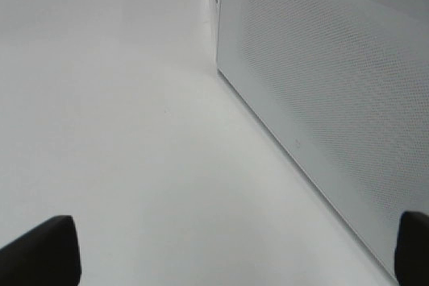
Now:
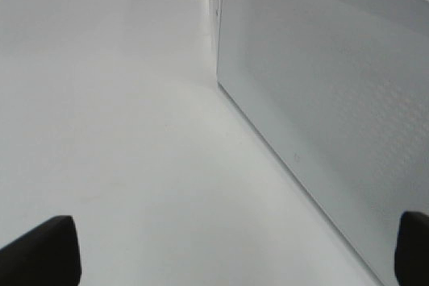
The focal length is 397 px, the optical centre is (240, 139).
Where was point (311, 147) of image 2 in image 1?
[312, 133]
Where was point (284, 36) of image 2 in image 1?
[285, 21]
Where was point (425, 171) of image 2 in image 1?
[427, 155]
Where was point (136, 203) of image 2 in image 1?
[137, 190]
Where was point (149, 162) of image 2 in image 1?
[149, 149]
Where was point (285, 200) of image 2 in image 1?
[285, 187]
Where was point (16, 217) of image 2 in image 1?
[16, 204]
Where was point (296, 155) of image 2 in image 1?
[297, 142]
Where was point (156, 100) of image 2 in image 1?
[156, 87]
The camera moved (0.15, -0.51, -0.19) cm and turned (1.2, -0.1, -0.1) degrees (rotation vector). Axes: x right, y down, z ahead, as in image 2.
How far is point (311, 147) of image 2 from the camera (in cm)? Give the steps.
Match in image 1: (312, 133)
Lens distortion: small
Without the rotation = (312, 133) rotated by (-1.2, 0.1, 0.1) degrees = (313, 141)
Disparity in y = 141 - 147 = -6 px, too small to triangulate
Depth ≈ 39.5 cm
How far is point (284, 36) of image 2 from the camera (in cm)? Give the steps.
Match in image 1: (285, 21)
Lens distortion: small
Without the rotation = (285, 21) rotated by (-1.2, 0.1, 0.1) degrees = (286, 30)
Disparity in y = 30 - 36 = -6 px, too small to triangulate
Depth ≈ 37.1 cm
